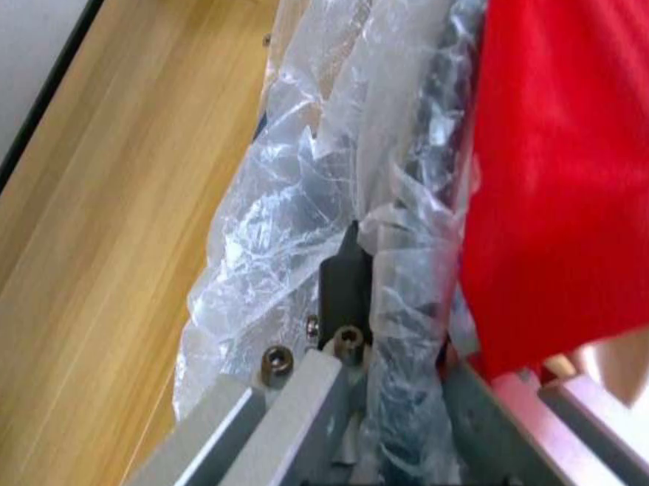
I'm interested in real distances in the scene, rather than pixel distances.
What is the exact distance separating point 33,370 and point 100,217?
0.146 metres

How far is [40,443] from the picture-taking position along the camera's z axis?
0.377 metres

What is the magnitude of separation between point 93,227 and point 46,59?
298 mm

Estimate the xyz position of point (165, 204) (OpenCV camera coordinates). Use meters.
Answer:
(-0.177, -0.032, 0.406)

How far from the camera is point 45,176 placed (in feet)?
1.571

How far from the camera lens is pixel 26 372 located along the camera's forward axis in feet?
1.330

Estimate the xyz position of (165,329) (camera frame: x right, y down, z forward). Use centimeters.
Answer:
(-16.3, 6.6, 37.0)

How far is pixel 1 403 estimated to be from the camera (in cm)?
40.6

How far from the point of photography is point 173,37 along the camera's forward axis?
0.471m

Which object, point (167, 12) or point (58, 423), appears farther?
point (167, 12)

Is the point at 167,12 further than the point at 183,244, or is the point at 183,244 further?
the point at 167,12

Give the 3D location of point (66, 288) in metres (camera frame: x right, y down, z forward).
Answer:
(-0.298, 0.040, 0.418)

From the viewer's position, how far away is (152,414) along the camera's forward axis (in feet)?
1.154

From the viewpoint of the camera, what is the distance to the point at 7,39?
21.17 inches

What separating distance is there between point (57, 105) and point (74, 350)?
0.278m

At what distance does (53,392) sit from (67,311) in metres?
0.066

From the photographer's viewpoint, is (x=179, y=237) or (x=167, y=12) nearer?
(x=179, y=237)

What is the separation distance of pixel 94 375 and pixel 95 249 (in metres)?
0.109

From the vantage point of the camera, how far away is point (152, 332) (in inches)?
14.66

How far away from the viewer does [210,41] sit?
0.448 m

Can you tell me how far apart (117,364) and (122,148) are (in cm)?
19.9
